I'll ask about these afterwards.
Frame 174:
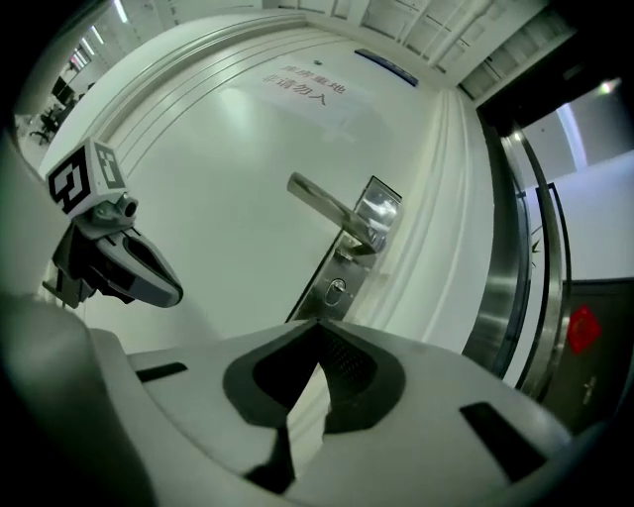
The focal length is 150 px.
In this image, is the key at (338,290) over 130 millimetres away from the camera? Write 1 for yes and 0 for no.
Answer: 1
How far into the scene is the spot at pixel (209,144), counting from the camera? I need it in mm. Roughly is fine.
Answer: 198 millimetres.
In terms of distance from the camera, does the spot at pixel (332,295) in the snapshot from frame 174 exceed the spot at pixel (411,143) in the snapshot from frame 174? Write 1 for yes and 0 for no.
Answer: 0
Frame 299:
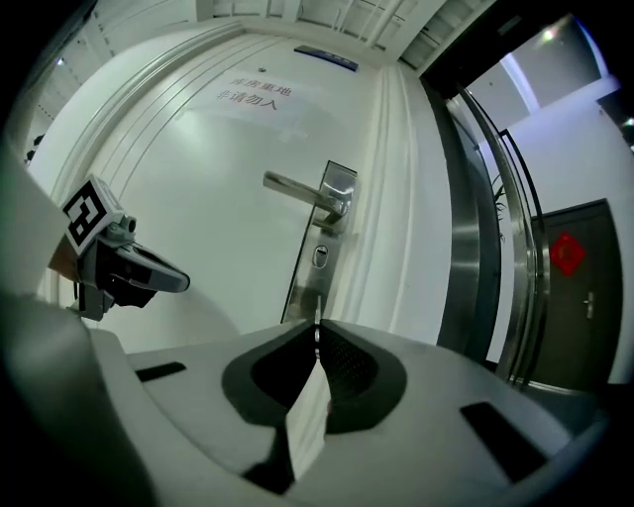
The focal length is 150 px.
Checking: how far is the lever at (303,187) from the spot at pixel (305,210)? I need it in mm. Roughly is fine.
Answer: 76 millimetres.
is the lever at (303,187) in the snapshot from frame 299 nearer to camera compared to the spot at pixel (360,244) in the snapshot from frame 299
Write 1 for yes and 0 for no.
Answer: 1
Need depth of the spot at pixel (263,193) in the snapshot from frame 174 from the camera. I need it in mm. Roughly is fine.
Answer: 216 millimetres.
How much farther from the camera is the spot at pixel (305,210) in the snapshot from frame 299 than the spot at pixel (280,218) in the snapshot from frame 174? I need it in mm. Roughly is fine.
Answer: 59 millimetres.
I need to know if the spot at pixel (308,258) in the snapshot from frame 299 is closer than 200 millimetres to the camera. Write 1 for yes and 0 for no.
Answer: 0
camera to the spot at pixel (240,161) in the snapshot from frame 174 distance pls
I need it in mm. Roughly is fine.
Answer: 211 millimetres.
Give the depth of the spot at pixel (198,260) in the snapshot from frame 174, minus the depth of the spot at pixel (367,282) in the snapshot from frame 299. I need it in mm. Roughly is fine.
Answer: -57 millimetres.
